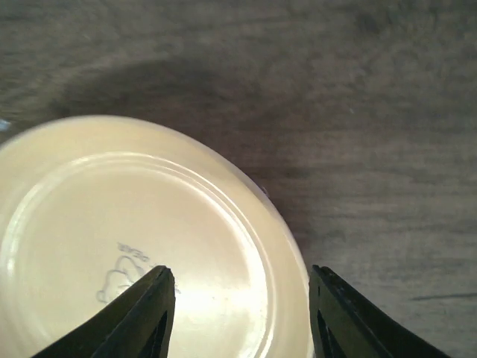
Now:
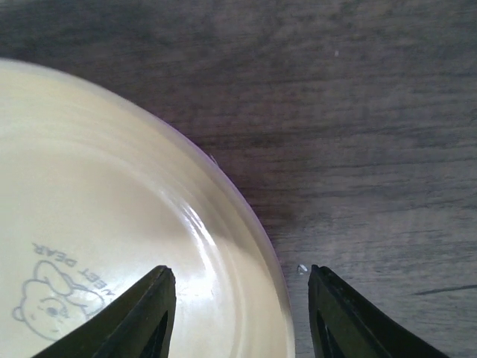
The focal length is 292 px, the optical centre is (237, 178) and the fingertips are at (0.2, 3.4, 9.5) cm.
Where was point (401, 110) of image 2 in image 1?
[400, 155]
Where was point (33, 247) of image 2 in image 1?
[117, 246]
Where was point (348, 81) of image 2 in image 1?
[360, 132]
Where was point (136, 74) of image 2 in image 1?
[201, 120]
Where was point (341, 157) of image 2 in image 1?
[353, 188]
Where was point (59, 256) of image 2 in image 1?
[136, 253]
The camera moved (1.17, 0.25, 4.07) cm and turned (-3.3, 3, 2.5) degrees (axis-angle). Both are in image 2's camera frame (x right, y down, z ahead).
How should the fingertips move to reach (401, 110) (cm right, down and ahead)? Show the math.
In image 1: (400, 155)
Lens distortion: small
Without the rotation = (400, 155) rotated by (3.3, -3, -2.5) degrees = (380, 132)
Parallax in y = 132 - 110 = 22 px
Pixels from centre = 132 - 178 = -46 px
Depth = (focal length × move down - pixels from centre × move ahead) / parallax = (292 × 0.25 - (-46) × 4.07) / 22 = (73 - (-187.22)) / 22 = 260.22 / 22 = 11.8 cm
Right of the camera = (x - centre x) × depth / focal length = (401 - 237) × 11.8 / 292 = 6.6 cm
Down from the camera = (y - centre y) × depth / focal length = (110 - 178) × 11.8 / 292 = -2.7 cm
From the fingertips = (right, down, depth) - fingertips = (6.6, -2.7, 11.8) - (0.2, 3.4, 9.5) = (6.4, -6.1, 2.3) cm
Would the fingertips close on that exact spot? no
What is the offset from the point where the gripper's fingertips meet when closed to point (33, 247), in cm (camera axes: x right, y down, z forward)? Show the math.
In image 1: (117, 246)
Lens distortion: small
Without the rotation = (117, 246) rotated by (3.3, -3, -2.5) degrees = (103, 235)
Parallax in x = 103 - 33 = 70 px
Pixels from centre = 103 - 237 = -134 px
Depth = (focal length × move right - pixels from centre × move ahead) / parallax = (292 × 1.17 - (-134) × 4.07) / 70 = (341.64 - (-545.38)) / 70 = 887.02 / 70 = 12.7 cm
Right of the camera = (x - centre x) × depth / focal length = (33 - 237) × 12.7 / 292 = -8.9 cm
Down from the camera = (y - centre y) × depth / focal length = (247 - 178) × 12.7 / 292 = 3.0 cm
From the fingertips = (right, down, depth) - fingertips = (-8.9, 3.0, 12.7) - (0.2, 3.4, 9.5) = (-9.1, -0.4, 3.2) cm
Would the fingertips close on that exact spot? no
